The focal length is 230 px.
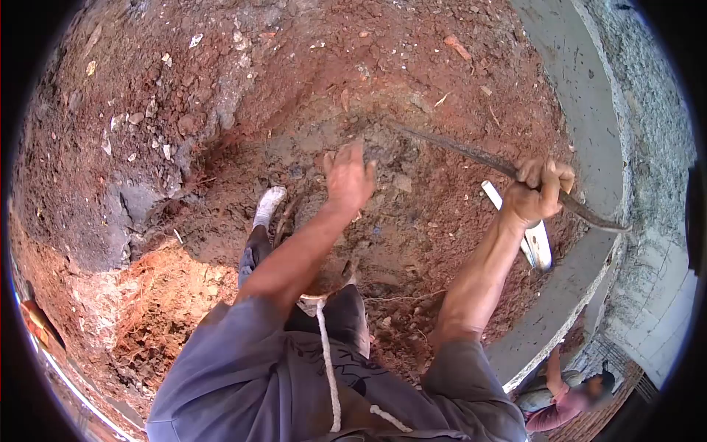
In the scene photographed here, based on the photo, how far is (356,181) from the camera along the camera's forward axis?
0.39 meters

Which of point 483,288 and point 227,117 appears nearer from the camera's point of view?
point 483,288

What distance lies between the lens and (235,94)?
328mm

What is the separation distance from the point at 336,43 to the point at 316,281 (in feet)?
3.15

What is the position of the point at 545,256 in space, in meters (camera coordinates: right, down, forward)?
(0.752, 0.146, 0.666)

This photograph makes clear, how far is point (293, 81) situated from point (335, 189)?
0.984 feet

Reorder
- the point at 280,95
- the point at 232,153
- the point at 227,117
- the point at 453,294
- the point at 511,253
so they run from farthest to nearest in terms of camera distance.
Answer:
1. the point at 232,153
2. the point at 280,95
3. the point at 227,117
4. the point at 453,294
5. the point at 511,253

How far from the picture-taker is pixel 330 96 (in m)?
0.64

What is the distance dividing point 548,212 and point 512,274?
59.7 cm

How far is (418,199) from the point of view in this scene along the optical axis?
0.85 metres

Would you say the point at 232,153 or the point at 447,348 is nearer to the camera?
the point at 447,348

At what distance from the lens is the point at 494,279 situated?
0.27m

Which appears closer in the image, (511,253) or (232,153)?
(511,253)

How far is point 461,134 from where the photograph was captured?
68.6cm

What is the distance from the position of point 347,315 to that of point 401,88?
75.1cm

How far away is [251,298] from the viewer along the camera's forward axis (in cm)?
25.4

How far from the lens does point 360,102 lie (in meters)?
0.69

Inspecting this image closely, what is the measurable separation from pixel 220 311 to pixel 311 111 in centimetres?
64.7

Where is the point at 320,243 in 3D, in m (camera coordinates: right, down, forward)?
(-0.055, 0.035, 0.343)

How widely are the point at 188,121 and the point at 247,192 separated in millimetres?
631

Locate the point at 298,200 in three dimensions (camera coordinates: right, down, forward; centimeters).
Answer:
(-24.8, -8.6, 94.4)

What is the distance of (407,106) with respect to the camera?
2.280ft

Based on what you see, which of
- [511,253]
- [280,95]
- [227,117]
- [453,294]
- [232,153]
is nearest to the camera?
[511,253]
